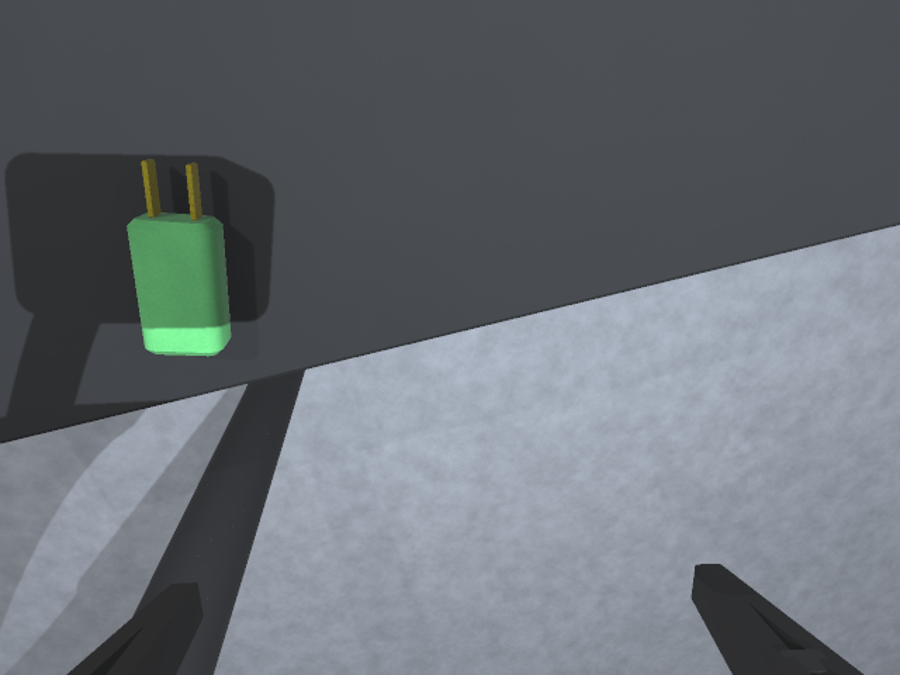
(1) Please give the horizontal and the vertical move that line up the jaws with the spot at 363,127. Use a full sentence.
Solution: Aiming the tool tip at the spot at 363,127 without moving forward requires 1.0in left and 3.5in up.
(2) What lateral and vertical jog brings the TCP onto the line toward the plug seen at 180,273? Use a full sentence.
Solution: In the wrist camera view, aligning the jaws with the plug seen at 180,273 takes a move of 3.3in left and 1.7in up.
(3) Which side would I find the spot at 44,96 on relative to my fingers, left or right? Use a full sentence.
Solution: To reach the spot at 44,96, the hand has to go left.
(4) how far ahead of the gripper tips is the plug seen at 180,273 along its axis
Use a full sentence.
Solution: Moving straight along its axis, the tool tip reaches the level of the plug seen at 180,273 after 3.6in.
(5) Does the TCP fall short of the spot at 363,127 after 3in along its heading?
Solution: yep
